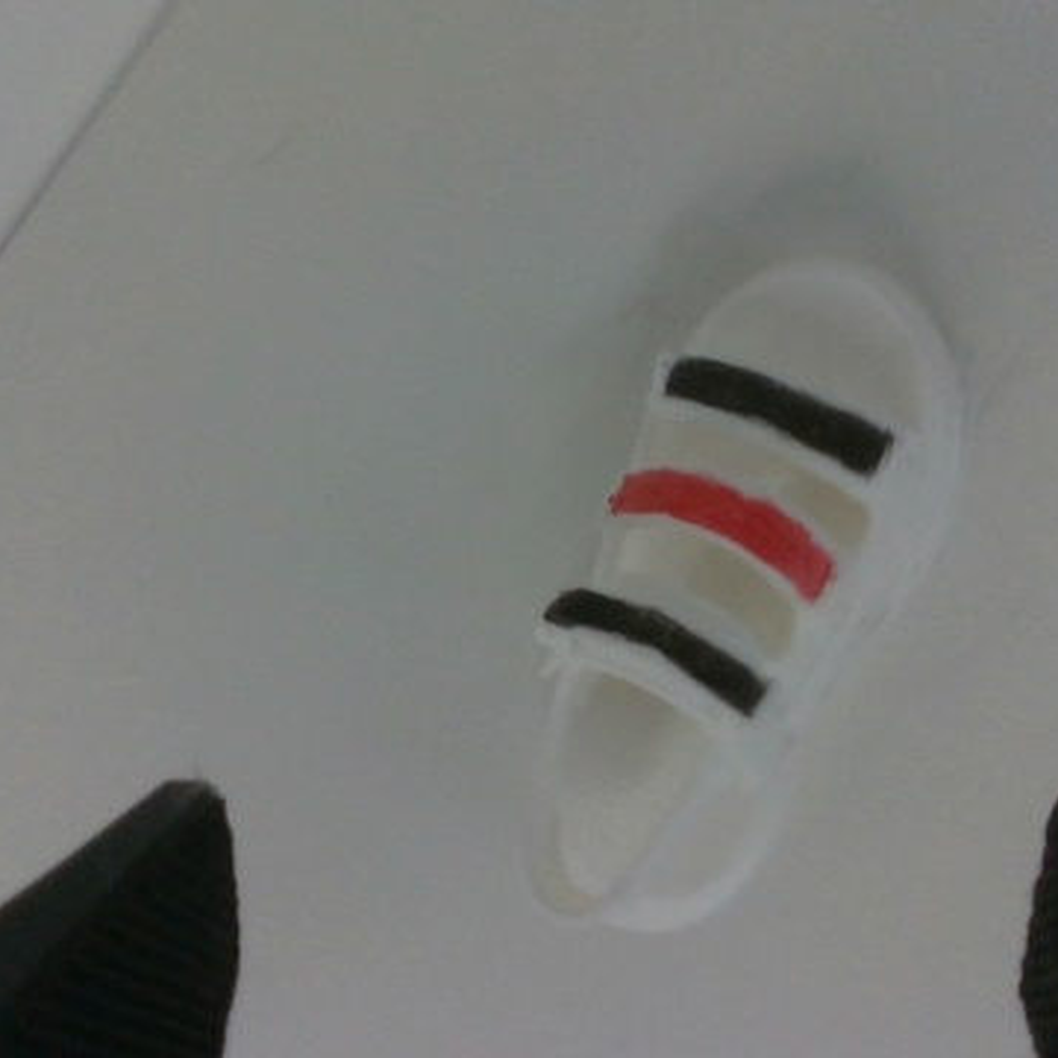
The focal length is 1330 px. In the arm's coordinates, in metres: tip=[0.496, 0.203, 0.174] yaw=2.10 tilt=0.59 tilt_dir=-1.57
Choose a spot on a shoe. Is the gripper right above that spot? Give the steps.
Shoe: pixel (739, 592)
Where the gripper would land: (988, 657)
Error right in the picture: about -0.033 m
Error up in the picture: about 0.013 m
Picture right, in the arm's axes = (cos(yaw), sin(yaw)) = (cos(2.10), sin(2.10)) = (-0.505, 0.863)
Picture up, in the arm's axes = (-sin(yaw), cos(yaw)) = (-0.863, -0.505)
Move = error right * picture right + error up * picture up = -0.033 * (-0.505, 0.863) + 0.013 * (-0.863, -0.505) = (0.005, -0.035) m
Target = tip + move = (0.496, 0.203) + (0.005, -0.035) = (0.501, 0.168) m
Distance to move = sqrt(0.005^2 + (-0.035)^2) = 0.035 m
Lined up (within 0.02 m)? 0.035 >= 0.02, so no
